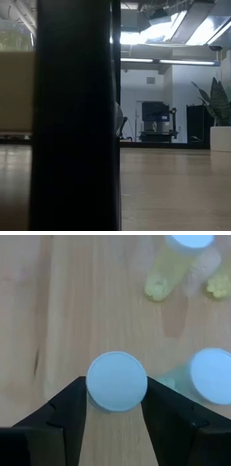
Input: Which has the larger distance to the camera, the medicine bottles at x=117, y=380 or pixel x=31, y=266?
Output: I'd go with pixel x=31, y=266.
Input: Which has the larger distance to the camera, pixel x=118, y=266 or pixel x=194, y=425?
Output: I'd go with pixel x=118, y=266.
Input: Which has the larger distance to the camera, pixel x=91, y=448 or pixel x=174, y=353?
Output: I'd go with pixel x=174, y=353.
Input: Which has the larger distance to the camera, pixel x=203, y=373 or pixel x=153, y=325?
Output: I'd go with pixel x=153, y=325.
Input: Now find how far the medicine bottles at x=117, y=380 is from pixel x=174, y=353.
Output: Just about 8.8 cm.
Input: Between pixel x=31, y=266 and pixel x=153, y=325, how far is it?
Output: roughly 15.1 cm
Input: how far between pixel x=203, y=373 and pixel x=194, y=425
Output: I get 4.1 cm.
